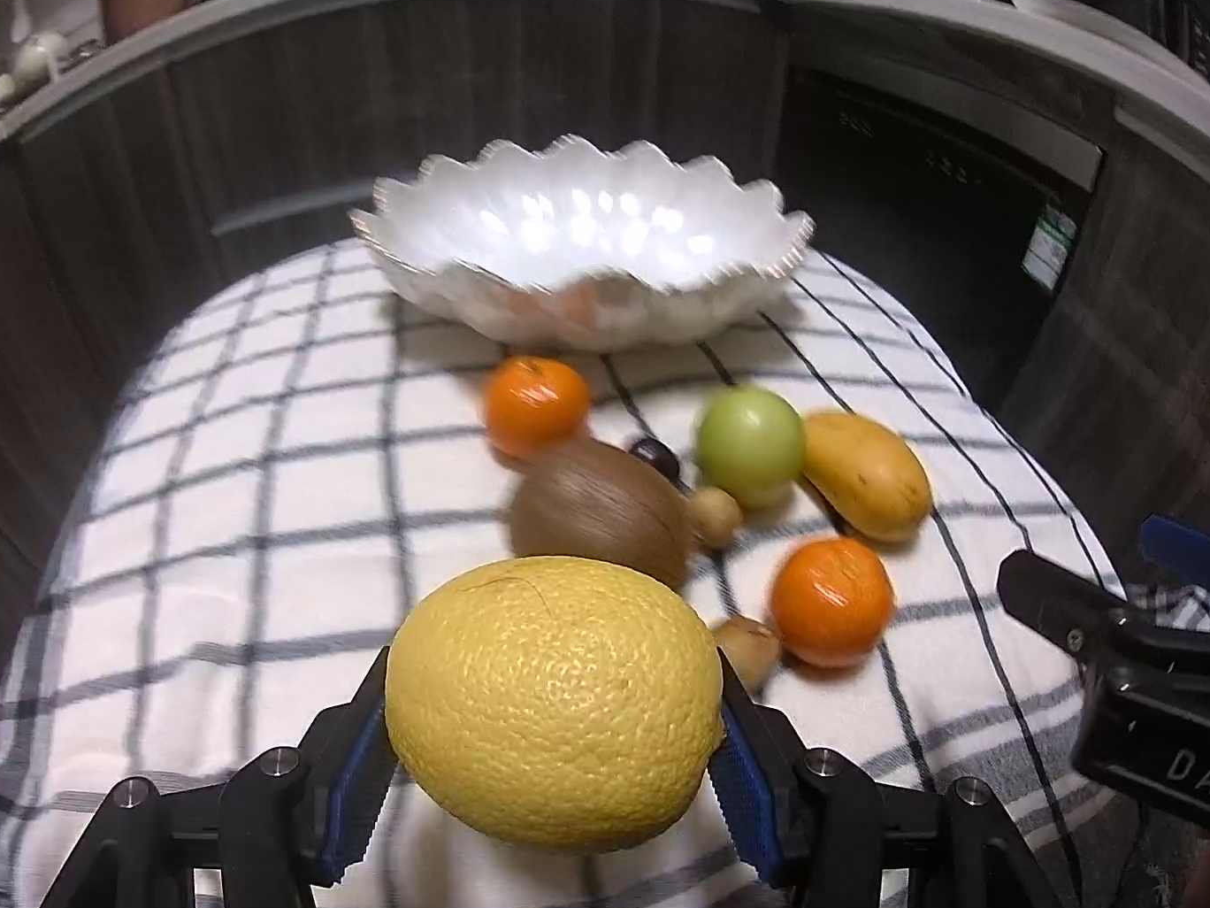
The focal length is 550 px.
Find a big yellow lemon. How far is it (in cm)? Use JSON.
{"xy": [554, 699], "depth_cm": 7.2}
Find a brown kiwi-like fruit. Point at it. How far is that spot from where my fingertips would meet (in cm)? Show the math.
Where the fingertips would meet: pixel (549, 659), depth: about 13.1 cm
Brown kiwi-like fruit: pixel (601, 518), depth: about 16.2 cm
Forward = object depth - fingertip depth = 16.2 - 13.1 = 3.1 cm
Right of the fingertips: about 1.5 cm
Down from the fingertips: about -3.5 cm
Straight-line distance = sqrt(forward^2 + right^2 + down^2) = sqrt(3.1^2 + 1.5^2 + (-3.5)^2) = 4.9 cm
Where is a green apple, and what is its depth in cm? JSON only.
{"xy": [750, 444], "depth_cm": 19.7}
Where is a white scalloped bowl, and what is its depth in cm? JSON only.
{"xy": [583, 248], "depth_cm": 38.7}
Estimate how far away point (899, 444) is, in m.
0.20
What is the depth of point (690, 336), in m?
0.26
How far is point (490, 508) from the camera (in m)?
0.22
